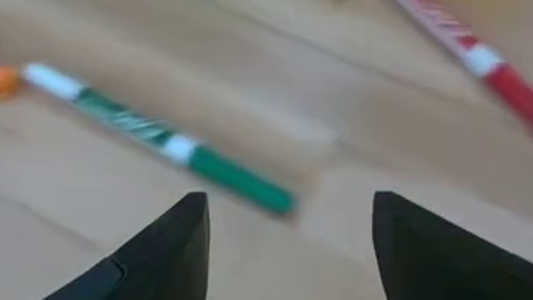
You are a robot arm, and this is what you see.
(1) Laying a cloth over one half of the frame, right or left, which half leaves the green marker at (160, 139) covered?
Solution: Left
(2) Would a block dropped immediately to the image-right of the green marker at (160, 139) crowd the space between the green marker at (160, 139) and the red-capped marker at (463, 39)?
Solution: Yes
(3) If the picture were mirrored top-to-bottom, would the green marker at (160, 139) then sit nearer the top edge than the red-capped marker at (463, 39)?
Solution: Yes
